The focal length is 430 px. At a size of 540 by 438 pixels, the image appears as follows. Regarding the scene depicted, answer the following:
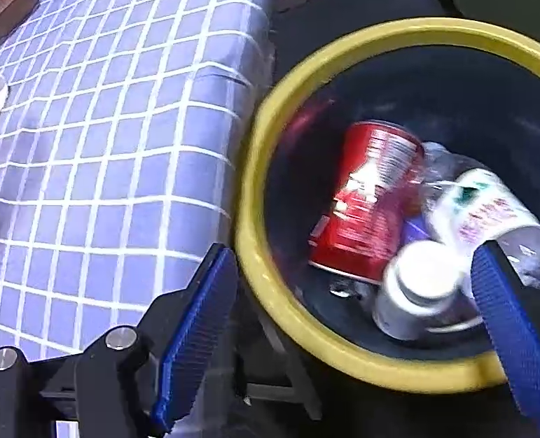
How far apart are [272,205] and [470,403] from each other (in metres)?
0.67

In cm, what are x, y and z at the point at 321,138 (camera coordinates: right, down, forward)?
(3.6, -5.6, 29.5)

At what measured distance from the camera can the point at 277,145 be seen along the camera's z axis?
0.27 m

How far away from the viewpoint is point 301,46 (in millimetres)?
1140

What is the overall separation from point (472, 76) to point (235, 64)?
0.16 m

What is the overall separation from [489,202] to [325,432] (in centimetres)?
68.8

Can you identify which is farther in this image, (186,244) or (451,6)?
(451,6)

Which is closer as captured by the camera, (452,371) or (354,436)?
(452,371)

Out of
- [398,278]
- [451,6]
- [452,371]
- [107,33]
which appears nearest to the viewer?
[452,371]

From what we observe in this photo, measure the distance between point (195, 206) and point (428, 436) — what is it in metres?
0.73

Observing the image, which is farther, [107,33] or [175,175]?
[107,33]

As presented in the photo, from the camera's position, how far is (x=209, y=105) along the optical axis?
0.23 metres

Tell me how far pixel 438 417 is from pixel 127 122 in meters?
0.75

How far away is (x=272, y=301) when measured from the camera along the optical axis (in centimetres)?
22.0

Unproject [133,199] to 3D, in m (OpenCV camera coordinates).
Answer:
(-0.071, -0.008, 0.218)

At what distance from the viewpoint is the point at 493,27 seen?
23.2 centimetres

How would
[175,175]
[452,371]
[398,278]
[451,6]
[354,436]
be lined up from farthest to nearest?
[451,6], [354,436], [398,278], [175,175], [452,371]

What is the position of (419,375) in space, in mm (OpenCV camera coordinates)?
(66, 75, 185)

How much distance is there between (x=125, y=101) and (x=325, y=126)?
0.446 feet

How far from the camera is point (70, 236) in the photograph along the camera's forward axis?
0.740 ft

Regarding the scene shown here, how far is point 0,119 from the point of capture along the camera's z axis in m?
0.30

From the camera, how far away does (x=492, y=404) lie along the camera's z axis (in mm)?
688

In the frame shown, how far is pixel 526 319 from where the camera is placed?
7.7 centimetres
